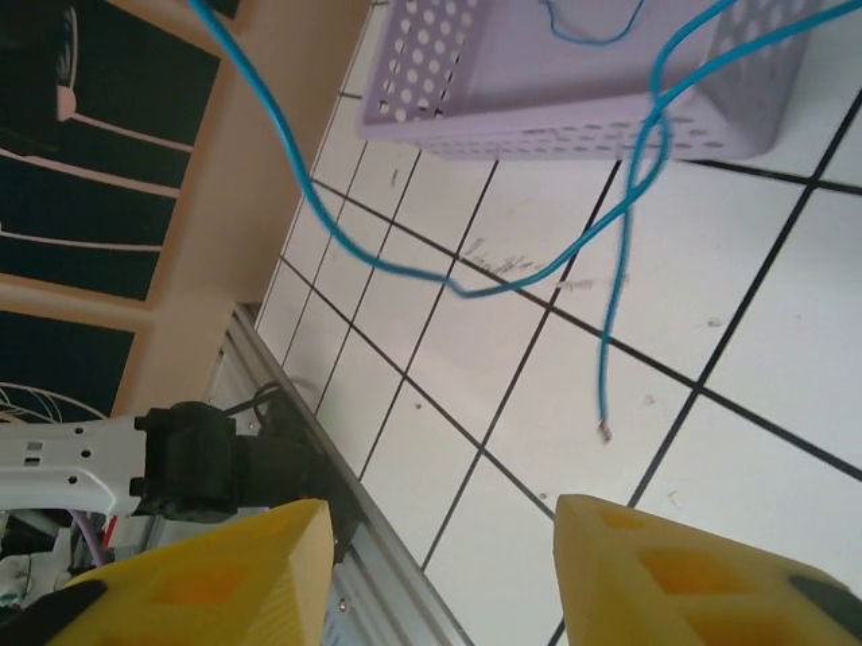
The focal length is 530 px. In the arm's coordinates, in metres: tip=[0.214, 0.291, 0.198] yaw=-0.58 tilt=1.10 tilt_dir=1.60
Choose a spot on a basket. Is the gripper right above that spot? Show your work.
Basket: pixel (474, 80)
Where the gripper would land: (793, 520)
Gap right in the picture ~ -0.140 m
Gap up in the picture ~ 0.323 m
Picture right, in the arm's axes = (cos(yaw), sin(yaw)) = (cos(-0.58), sin(-0.58)) = (0.836, -0.548)
Picture up, in the arm's axes = (-sin(yaw), cos(yaw)) = (0.548, 0.836)
Move = gap right * picture right + gap up * picture up = -0.140 * (0.836, -0.548) + 0.323 * (0.548, 0.836) = (0.060, 0.347) m
Goal = tip + move = (0.214, 0.291) + (0.060, 0.347) = (0.274, 0.638) m
Distance to move = sqrt(0.060**2 + 0.347**2) = 0.352 m
Lined up (within 0.02 m)? 0.352 >= 0.02, so no
